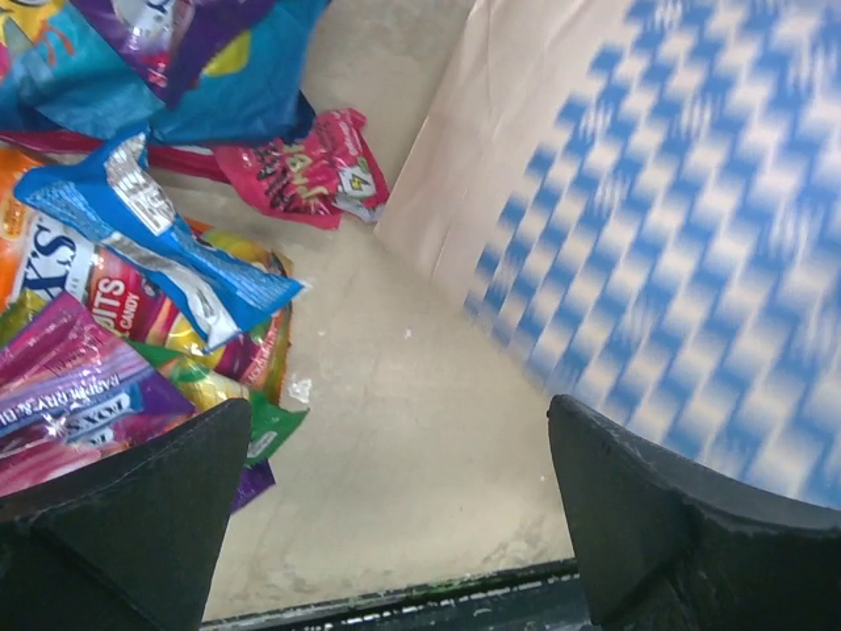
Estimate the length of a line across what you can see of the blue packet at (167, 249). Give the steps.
Real size ≈ 10.4 cm
Opposite edges: (82, 162), (246, 330)
Size in pixels = sqrt((246 - 82)^2 + (330 - 162)^2) = 235 px
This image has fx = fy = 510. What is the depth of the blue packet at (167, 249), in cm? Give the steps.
Depth = focal length * real size / size in pixels = 510 * 10.4 / 235 = 22.6 cm
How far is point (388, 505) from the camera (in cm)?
40.5
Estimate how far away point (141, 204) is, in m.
0.214
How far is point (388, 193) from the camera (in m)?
0.332
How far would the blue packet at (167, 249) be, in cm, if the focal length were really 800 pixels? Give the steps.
Depth = focal length * real size / size in pixels = 800 * 10.4 / 235 = 35.4 cm
